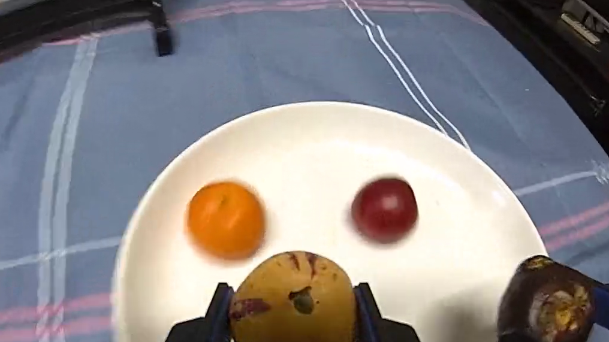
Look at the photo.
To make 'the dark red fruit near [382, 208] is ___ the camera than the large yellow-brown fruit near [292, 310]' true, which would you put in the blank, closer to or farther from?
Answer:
farther from
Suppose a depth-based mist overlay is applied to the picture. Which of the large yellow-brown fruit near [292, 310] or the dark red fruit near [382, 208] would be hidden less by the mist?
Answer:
the large yellow-brown fruit
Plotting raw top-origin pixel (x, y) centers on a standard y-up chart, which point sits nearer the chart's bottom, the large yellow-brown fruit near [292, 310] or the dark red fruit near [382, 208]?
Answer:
the dark red fruit
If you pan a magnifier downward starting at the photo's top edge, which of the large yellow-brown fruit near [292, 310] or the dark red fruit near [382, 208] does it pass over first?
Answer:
the dark red fruit
